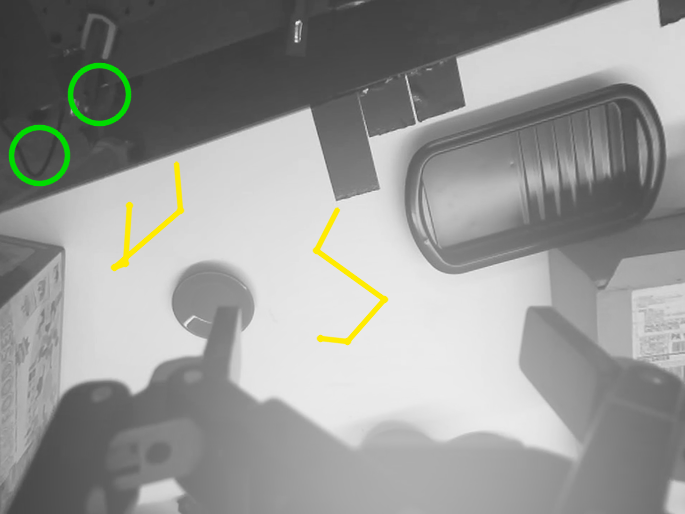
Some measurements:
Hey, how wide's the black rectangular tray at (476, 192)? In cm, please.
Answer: 15.1 centimetres
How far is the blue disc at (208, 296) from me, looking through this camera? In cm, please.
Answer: 62.5 centimetres
